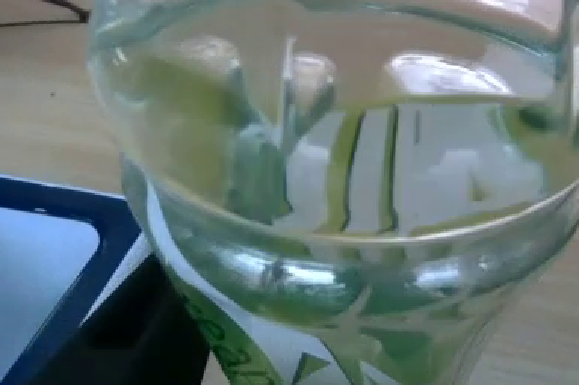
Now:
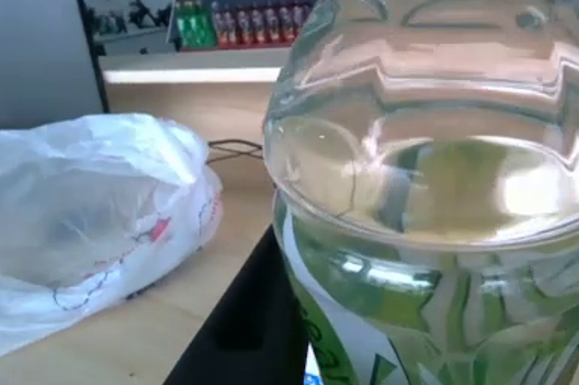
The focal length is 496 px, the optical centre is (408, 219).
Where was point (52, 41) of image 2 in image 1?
out of view
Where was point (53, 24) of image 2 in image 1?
out of view
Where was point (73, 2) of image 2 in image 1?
out of view
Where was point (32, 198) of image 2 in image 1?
out of view
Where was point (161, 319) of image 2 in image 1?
out of view
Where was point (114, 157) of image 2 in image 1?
out of view
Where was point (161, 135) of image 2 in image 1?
out of view
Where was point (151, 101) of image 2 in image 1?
out of view
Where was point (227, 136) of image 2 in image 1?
out of view
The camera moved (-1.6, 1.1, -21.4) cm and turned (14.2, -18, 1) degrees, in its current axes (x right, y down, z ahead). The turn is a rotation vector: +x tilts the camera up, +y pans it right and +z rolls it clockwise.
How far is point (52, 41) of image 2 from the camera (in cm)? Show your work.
Same point in image 1: out of view, so can't triangulate
Depth: about 76.7 cm
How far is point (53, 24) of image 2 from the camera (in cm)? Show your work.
Same point in image 1: out of view, so can't triangulate
Depth: about 75.9 cm
